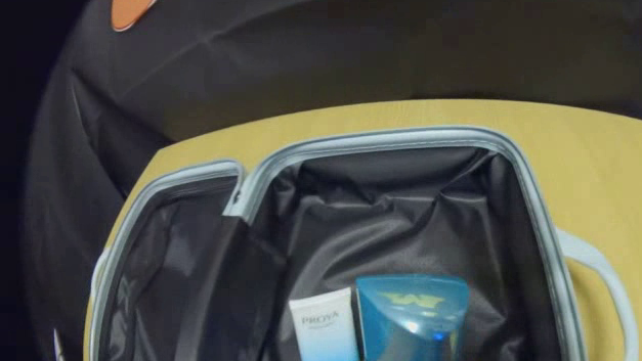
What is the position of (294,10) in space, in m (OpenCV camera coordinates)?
(-0.061, -0.313, 0.480)

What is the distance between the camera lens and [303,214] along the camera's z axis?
353mm

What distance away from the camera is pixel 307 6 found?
474 millimetres

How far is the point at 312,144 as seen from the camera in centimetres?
33.5

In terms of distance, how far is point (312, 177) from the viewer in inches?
13.66

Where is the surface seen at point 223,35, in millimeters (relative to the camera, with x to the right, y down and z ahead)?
(-175, -281, 501)

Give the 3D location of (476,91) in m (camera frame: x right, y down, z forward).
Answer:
(0.245, -0.182, 0.508)

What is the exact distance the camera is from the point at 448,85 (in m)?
0.513

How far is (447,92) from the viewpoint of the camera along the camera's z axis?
0.524 meters

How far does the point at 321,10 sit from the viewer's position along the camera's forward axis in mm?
477

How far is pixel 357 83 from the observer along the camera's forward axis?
54.8 centimetres

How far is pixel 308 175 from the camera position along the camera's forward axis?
346 millimetres

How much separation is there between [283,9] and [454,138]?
384mm
